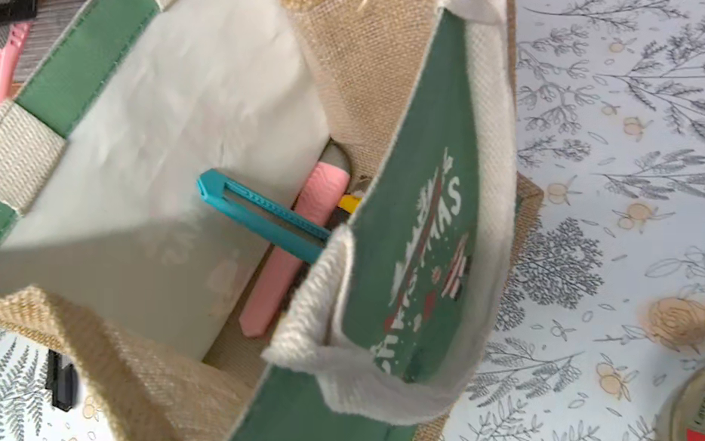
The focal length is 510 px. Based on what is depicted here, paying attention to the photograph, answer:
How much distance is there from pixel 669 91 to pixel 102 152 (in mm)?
393

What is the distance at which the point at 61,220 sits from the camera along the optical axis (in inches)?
8.81

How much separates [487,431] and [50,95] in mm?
305

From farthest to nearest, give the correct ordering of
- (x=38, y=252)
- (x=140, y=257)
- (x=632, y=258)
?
(x=632, y=258), (x=140, y=257), (x=38, y=252)

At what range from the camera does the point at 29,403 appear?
0.39 meters

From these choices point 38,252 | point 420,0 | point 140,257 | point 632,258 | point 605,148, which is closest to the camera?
point 38,252

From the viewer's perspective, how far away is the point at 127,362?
154mm

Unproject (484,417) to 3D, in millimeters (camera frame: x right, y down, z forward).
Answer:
(76, 112, 342)

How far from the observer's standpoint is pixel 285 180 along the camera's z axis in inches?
15.32

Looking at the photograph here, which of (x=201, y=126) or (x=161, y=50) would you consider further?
(x=201, y=126)

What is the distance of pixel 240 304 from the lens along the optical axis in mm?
395

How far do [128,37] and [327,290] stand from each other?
0.18 m

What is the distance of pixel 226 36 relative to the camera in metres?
0.29

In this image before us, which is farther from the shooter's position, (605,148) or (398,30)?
(605,148)

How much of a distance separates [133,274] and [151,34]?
0.13m

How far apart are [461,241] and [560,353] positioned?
0.477 feet

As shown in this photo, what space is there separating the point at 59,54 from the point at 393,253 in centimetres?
17.1

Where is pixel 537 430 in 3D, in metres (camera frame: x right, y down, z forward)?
(0.104, 0.114, 0.336)

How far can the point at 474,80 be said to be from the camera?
0.697ft

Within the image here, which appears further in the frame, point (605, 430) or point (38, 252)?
point (605, 430)

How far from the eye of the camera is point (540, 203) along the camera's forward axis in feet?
1.28

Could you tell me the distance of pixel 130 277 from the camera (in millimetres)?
273

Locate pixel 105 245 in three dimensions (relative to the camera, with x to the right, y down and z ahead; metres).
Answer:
(-0.132, 0.013, 0.250)
